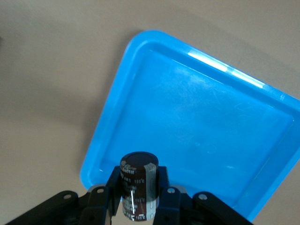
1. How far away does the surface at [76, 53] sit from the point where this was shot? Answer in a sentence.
The range from the camera to the surface at [76, 53] is 0.251 m.
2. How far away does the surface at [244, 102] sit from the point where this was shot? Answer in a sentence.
The range from the camera to the surface at [244, 102] is 0.293 m.
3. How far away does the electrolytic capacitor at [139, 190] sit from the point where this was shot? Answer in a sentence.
The range from the camera to the electrolytic capacitor at [139, 190] is 0.132 m.
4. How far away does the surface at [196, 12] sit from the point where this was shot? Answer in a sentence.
The range from the camera to the surface at [196, 12] is 0.248 m.
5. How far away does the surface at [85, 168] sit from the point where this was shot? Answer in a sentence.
The range from the camera to the surface at [85, 168] is 0.273 m.
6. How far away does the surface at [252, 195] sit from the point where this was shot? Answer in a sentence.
The range from the camera to the surface at [252, 195] is 0.341 m.
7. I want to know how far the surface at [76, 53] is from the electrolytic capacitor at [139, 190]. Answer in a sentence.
The surface at [76, 53] and the electrolytic capacitor at [139, 190] sit about 0.206 m from each other.
